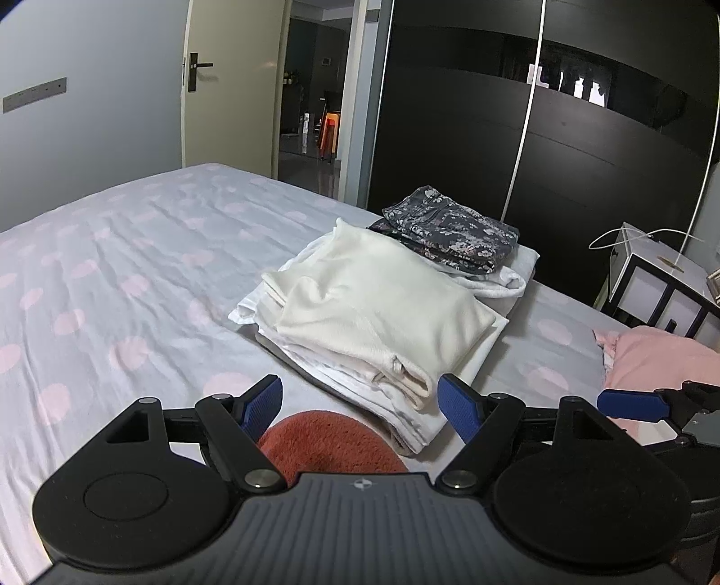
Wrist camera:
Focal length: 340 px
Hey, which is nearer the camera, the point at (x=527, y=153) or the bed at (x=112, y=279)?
the bed at (x=112, y=279)
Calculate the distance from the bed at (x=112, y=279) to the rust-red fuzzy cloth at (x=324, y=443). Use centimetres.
about 53.6 centimetres
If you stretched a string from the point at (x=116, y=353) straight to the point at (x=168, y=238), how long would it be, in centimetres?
about 36.6 centimetres
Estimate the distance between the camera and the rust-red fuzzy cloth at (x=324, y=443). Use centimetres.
about 24.2 centimetres
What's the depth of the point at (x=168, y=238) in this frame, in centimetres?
about 65.4 centimetres
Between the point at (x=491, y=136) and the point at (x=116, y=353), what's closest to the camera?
the point at (x=116, y=353)
